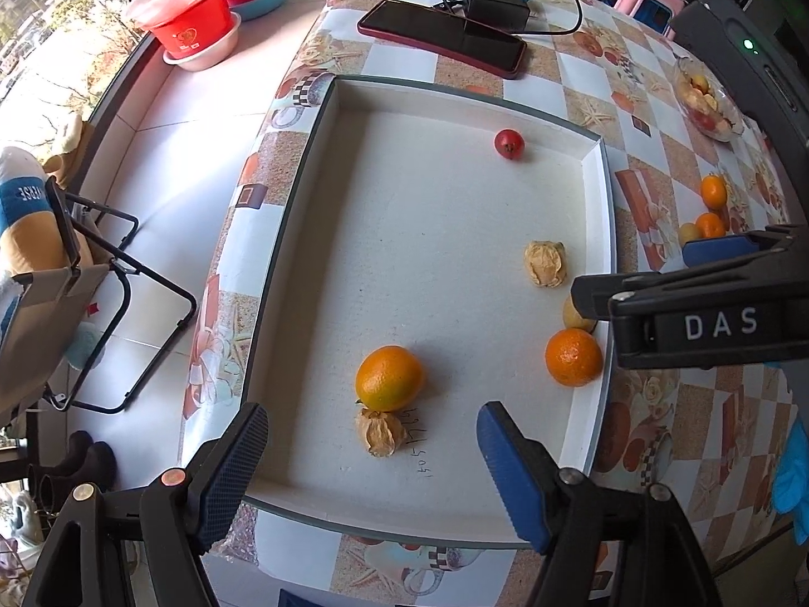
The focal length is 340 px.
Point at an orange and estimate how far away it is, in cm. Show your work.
Position in the image: (390, 377)
Endpoints: (363, 404), (413, 354)
Size in the image = sqrt((413 - 363)^2 + (404 - 354)^2) = 71 px
Physical size: about 3.8 cm
Distance = focal length * physical size / size in the image = 340 * 3.8 / 71 = 18.2 cm
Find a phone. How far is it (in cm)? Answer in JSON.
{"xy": [486, 48], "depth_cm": 23.8}
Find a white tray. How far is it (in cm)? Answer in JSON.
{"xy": [408, 226], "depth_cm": 21.8}
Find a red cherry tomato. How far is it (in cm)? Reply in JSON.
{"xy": [508, 141], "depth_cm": 20.7}
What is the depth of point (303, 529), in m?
0.195
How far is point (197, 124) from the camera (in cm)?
89.9
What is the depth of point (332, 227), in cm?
22.0
